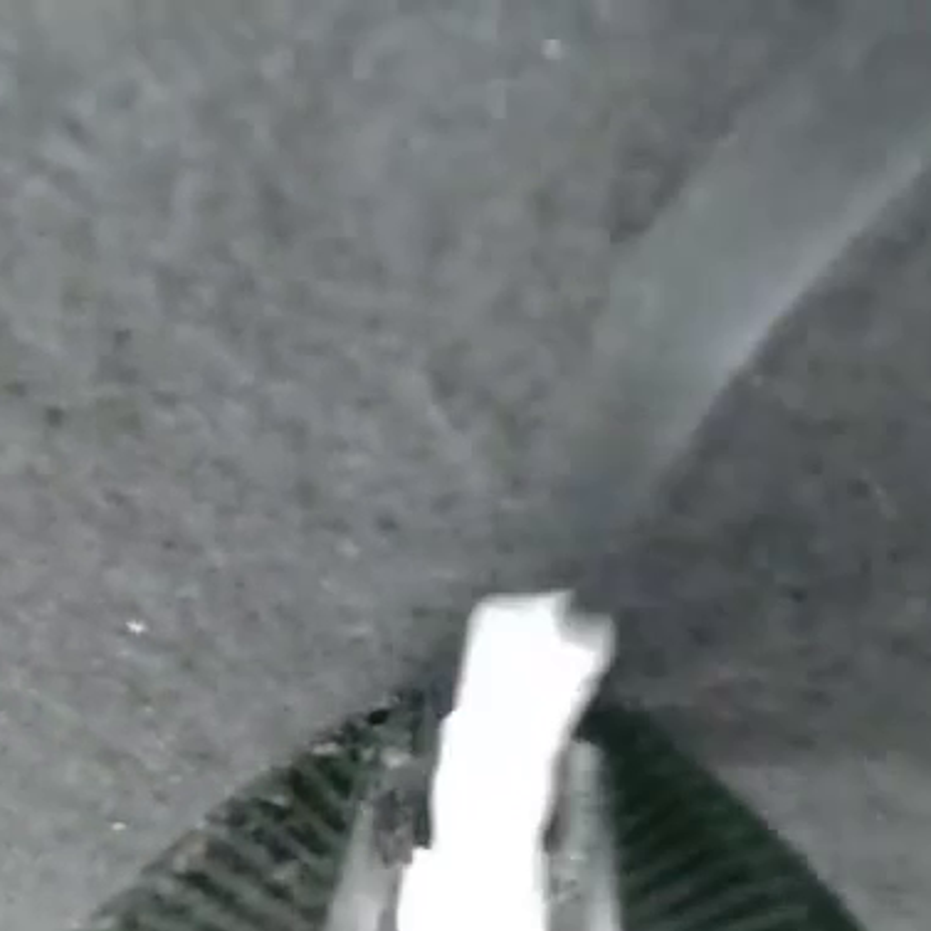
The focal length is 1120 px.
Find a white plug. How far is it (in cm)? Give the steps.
Location: (497, 793)
Edge pixels: (427, 771), (557, 800)
Apparent size = sqrt((557 - 427)^2 + (800 - 771)^2) = 133 px
Real size ≈ 1.4 cm
Depth = focal length * real size / apparent size = 1120 * 1.4 / 133 = 11.8 cm
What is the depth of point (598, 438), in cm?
9.2
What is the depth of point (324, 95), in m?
0.07
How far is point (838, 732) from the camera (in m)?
0.11
